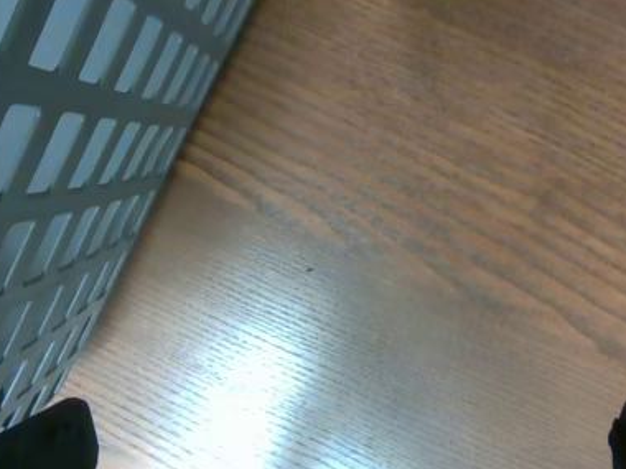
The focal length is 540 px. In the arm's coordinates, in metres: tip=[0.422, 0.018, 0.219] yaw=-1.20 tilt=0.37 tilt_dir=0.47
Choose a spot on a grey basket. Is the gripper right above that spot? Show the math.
Grey basket: pixel (20, 60)
Where the gripper would land: (361, 265)
Gap right in the image: about -0.077 m
Gap up in the image: about 0.074 m
Image right, in the arm's axes = (cos(yaw), sin(yaw)) = (cos(-1.20), sin(-1.20)) = (0.362, -0.932)
Image up, in the arm's axes = (-sin(yaw), cos(yaw)) = (0.932, 0.362)
Move = gap right * image right + gap up * image up = -0.077 * (0.362, -0.932) + 0.074 * (0.932, 0.362) = (0.041, 0.099) m
New position = tip + move = (0.422, 0.018) + (0.041, 0.099) = (0.463, 0.117) m
Distance to move = sqrt(0.041^2 + 0.099^2) = 0.107 m
Lined up (within 0.02 m)? 0.107 >= 0.02, so no
